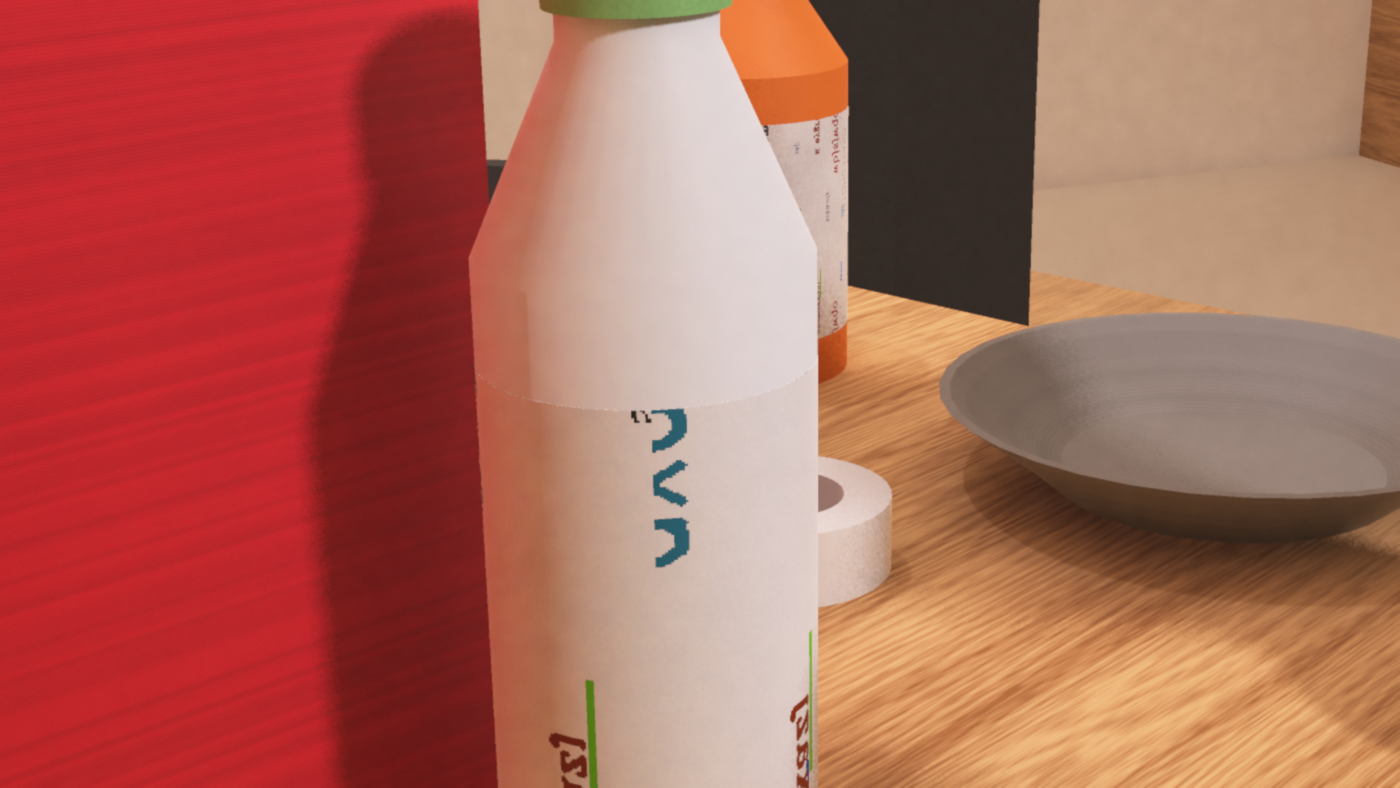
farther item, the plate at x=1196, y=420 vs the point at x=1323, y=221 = the point at x=1323, y=221
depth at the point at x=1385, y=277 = 399.5cm
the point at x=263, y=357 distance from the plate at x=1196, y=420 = 33.6cm
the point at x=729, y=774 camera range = 33.3cm
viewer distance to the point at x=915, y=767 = 41.4cm
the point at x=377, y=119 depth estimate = 34.3cm
